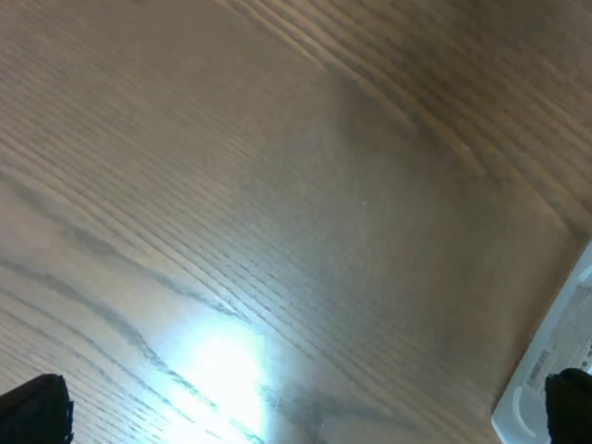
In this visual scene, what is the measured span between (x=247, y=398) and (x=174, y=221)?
14.1 cm

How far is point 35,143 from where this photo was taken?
0.35 metres

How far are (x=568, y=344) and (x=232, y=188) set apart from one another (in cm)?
25.0

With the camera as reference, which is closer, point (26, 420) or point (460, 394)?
point (26, 420)

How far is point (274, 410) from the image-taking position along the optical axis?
0.34 m

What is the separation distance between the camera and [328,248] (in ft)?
1.11

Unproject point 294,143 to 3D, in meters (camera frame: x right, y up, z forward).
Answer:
(0.000, 0.056, 0.338)

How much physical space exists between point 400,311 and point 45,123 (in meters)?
0.29

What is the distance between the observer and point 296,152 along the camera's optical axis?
338 millimetres

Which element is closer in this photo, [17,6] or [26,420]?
[26,420]

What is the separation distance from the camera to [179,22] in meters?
0.34

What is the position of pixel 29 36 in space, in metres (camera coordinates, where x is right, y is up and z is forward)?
(-0.191, 0.134, 0.347)

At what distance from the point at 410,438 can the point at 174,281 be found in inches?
8.28

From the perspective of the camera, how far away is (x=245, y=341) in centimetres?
34.3

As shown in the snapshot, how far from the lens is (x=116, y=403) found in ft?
1.15

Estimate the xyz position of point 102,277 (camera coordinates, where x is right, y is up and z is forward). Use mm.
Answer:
(-141, -40, 347)

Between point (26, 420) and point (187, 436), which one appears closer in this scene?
point (26, 420)

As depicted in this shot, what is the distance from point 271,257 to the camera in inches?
13.42

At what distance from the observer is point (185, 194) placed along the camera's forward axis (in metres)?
0.34

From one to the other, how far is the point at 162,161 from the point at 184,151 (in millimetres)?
17

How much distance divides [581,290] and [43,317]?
0.39 metres
